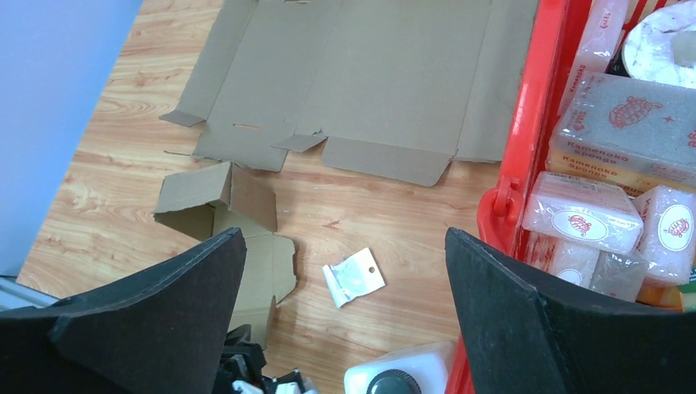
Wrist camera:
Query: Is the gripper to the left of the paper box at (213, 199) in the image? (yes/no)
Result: No.
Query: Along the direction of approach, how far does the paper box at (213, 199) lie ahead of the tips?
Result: Approximately 6.7 in.
